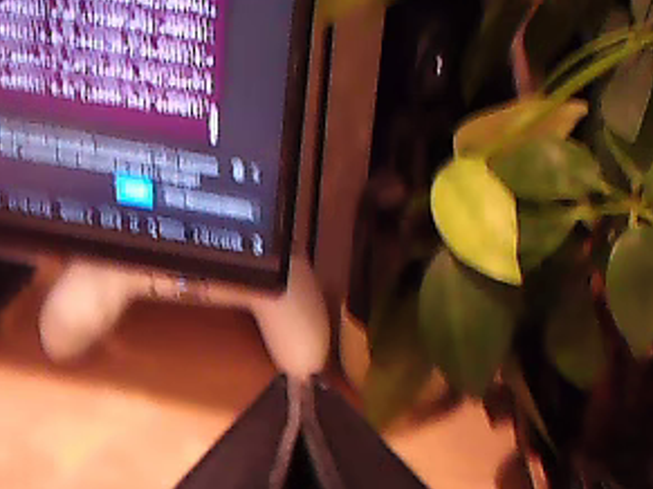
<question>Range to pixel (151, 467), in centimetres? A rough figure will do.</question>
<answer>50</answer>
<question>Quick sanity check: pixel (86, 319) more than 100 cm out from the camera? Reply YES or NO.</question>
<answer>NO.</answer>
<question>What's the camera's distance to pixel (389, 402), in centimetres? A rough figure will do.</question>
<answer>53</answer>
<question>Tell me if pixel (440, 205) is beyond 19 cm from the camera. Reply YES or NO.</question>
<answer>YES.</answer>
